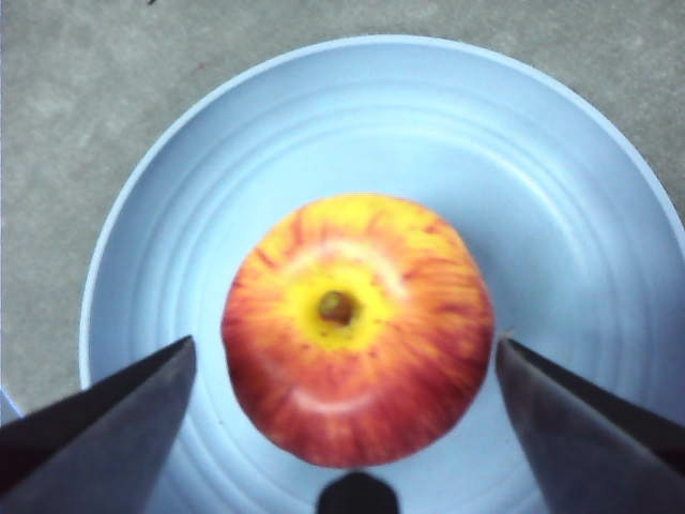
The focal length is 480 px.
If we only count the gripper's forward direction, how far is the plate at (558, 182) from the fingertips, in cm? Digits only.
5.8
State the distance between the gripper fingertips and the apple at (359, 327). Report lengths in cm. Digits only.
2.7
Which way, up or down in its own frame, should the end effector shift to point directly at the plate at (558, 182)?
up
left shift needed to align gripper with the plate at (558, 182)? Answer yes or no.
No
